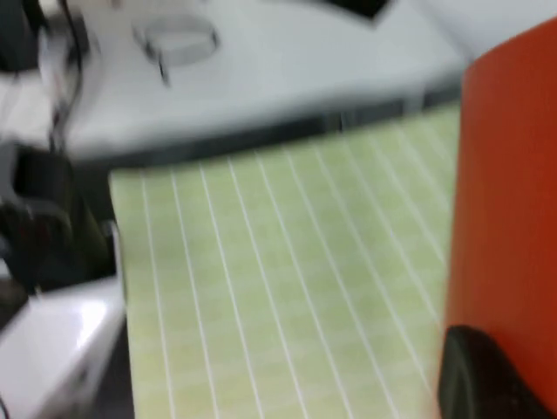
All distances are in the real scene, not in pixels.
Could you work out the distance between pixel (107, 344) and pixel (384, 367)? Answer in a sentence.
=> Pixel (384, 367) lies at a distance from pixel (107, 344) of about 286 mm.
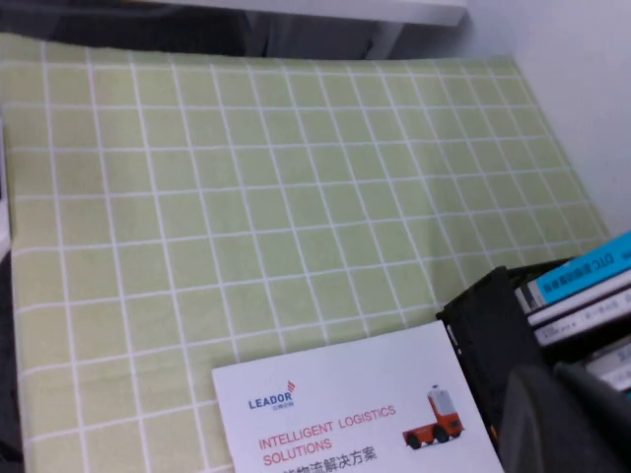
Could you work out the distance between the book at (345, 414) and the holder at (488, 324)? Answer in a sentence.
=> The holder at (488, 324) lies at a distance from the book at (345, 414) of about 136 mm.
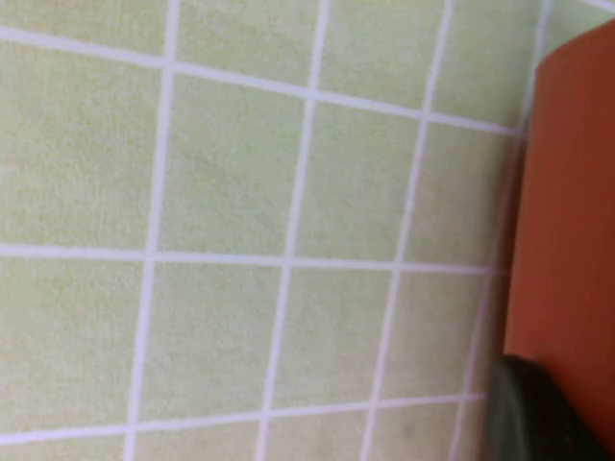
Could you work out the distance between the green grid cloth at (240, 192) and pixel (282, 248)? Answer in a sentence.
=> Pixel (282, 248) lies at a distance from the green grid cloth at (240, 192) of about 22 mm.
